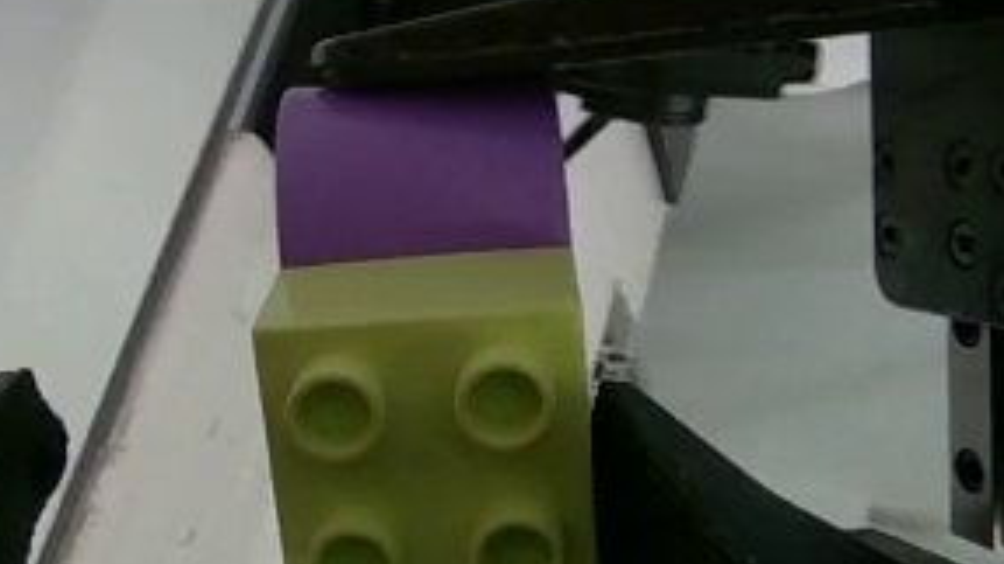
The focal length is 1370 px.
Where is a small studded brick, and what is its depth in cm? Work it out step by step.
Position in the image: (428, 446)
Edges: (272, 443), (586, 424)
Span in pixels = sqrt((586 - 272)^2 + (443 - 424)^2) = 315 px
True span ≈ 2.9 cm
Depth = focal length * true span / span in pixels = 1370 * 2.9 / 315 = 12.6 cm
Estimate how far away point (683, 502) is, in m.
0.107
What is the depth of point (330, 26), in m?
0.460
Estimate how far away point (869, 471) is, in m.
2.028
